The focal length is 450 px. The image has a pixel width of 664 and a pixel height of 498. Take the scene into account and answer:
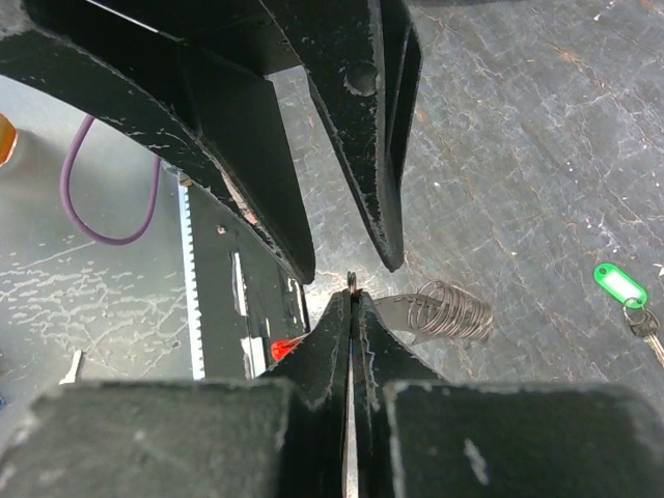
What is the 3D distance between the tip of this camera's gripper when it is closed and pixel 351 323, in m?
0.03

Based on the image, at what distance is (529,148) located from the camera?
1.466ft

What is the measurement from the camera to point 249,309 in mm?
476

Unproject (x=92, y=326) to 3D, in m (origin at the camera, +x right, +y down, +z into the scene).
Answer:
(-0.270, 0.088, 0.520)

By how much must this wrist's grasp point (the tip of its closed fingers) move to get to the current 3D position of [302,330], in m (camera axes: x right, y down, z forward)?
(-0.036, 0.065, 0.307)

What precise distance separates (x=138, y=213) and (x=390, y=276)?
1.040 ft

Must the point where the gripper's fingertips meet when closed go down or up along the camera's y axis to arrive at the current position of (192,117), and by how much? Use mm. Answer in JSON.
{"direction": "up", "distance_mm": 52}

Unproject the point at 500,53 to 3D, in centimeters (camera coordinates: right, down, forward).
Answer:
(18.7, -21.7, 48.6)

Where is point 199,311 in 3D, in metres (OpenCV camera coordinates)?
(-0.141, 0.068, 0.490)

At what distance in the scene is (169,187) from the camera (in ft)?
1.80

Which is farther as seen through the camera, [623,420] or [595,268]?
[595,268]

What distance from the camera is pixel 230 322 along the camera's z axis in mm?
476

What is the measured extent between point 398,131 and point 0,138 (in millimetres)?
649

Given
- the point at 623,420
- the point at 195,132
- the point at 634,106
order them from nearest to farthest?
the point at 623,420
the point at 195,132
the point at 634,106

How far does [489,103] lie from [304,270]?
392mm

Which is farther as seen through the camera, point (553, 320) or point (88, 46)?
point (553, 320)

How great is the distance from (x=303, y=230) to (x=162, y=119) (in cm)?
7.1

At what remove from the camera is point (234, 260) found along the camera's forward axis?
495 mm

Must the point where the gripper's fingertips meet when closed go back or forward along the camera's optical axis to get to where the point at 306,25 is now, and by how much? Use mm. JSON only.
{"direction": "back", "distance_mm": 61}

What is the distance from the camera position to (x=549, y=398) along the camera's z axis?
0.03 m

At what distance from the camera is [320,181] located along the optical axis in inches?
19.72

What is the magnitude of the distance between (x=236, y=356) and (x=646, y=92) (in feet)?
1.62

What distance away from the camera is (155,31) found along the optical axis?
0.11m

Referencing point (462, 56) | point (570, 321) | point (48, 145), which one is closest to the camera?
point (570, 321)

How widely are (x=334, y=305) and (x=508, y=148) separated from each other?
391mm

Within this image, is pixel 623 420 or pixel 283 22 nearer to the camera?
pixel 623 420

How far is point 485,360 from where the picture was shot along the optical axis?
401mm
